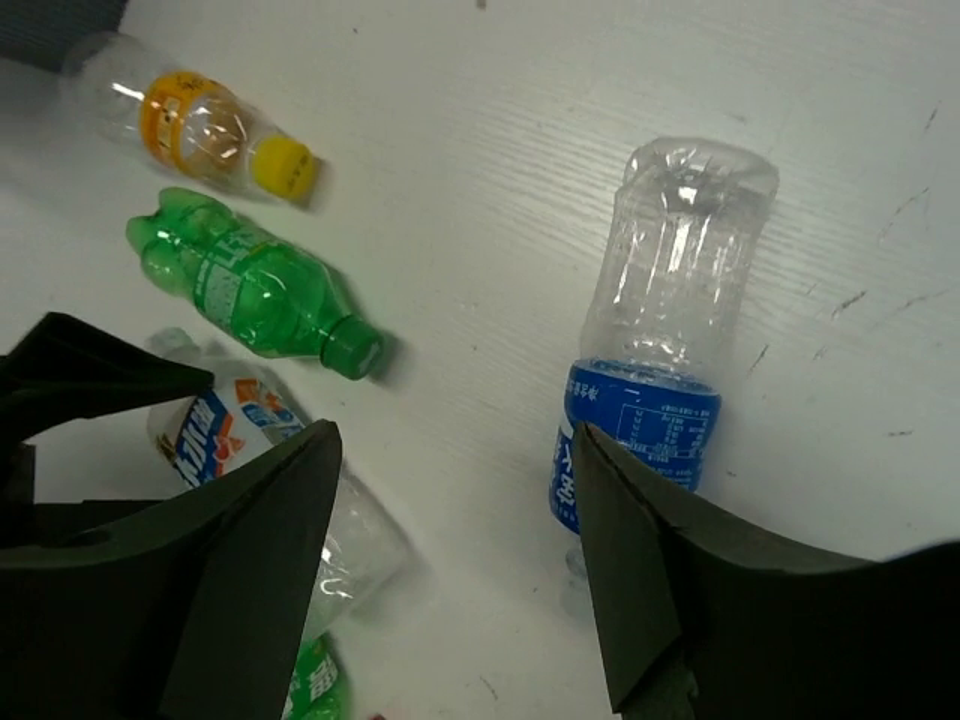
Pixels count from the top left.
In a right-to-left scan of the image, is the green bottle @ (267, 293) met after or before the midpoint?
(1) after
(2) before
1

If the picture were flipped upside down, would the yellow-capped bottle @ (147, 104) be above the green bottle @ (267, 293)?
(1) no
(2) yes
1

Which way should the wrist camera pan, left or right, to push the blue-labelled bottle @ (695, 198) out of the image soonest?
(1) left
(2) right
1

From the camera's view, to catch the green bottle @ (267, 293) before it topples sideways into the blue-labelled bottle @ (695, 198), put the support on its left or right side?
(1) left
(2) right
2

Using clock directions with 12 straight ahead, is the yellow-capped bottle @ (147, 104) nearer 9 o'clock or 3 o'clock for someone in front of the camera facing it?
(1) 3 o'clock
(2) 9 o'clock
1

